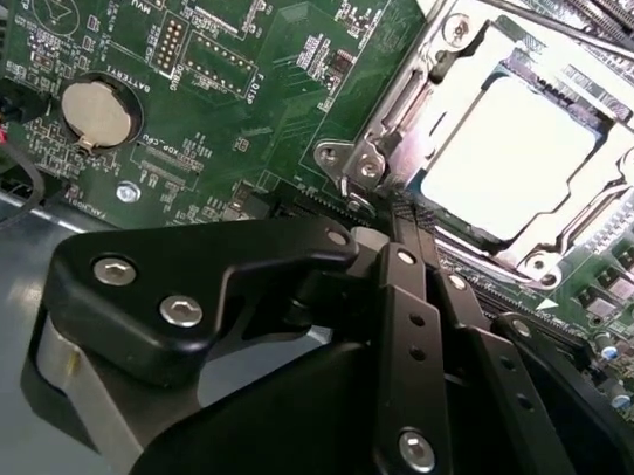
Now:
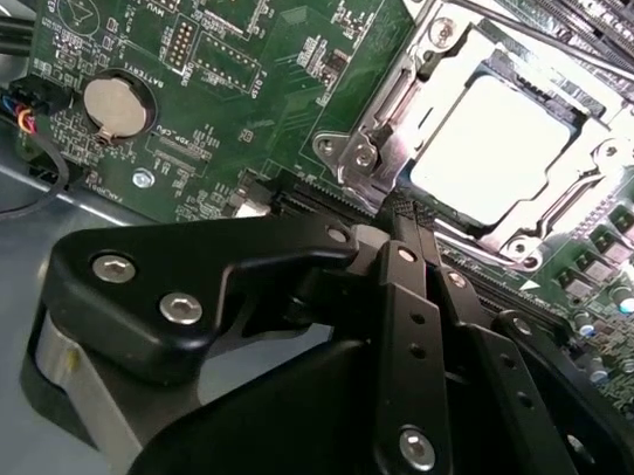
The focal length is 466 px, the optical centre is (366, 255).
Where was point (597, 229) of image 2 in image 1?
[620, 244]
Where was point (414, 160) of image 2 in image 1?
[425, 170]
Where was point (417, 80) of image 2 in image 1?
[428, 82]
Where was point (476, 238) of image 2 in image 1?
[492, 254]
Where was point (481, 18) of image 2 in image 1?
[499, 13]
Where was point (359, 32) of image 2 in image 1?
[365, 30]
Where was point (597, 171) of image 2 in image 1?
[622, 181]
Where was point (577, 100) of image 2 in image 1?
[603, 103]
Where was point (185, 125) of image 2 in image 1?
[174, 134]
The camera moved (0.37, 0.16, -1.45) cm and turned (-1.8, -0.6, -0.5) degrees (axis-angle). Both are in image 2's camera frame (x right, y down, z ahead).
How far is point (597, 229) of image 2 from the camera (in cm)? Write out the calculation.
Same point in image 1: (620, 244)
Lens distortion: small
Without the rotation = (620, 244) rotated by (1.8, 0.6, 0.5) degrees = (627, 231)
Parallax in x = 627 − 597 = 30 px
Pixels from centre = 627 − 366 = 261 px
Depth = (focal length × move right − pixels from centre × move ahead) ÷ parallax = (466 × 0.37 − 261 × (-1.45)) ÷ 30 = (172.42 − (-378.45)) ÷ 30 = 550.87 ÷ 30 = 18.4 cm
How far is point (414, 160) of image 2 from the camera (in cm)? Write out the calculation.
Same point in image 1: (425, 170)
Lens distortion: small
Without the rotation = (425, 170) rotated by (1.8, 0.6, 0.5) degrees = (431, 155)
Parallax in x = 431 − 414 = 17 px
Pixels from centre = 431 − 366 = 65 px
Depth = (focal length × move right − pixels from centre × move ahead) ÷ parallax = (466 × 0.37 − 65 × (-1.45)) ÷ 17 = (172.42 − (-94.25)) ÷ 17 = 266.67 ÷ 17 = 15.7 cm
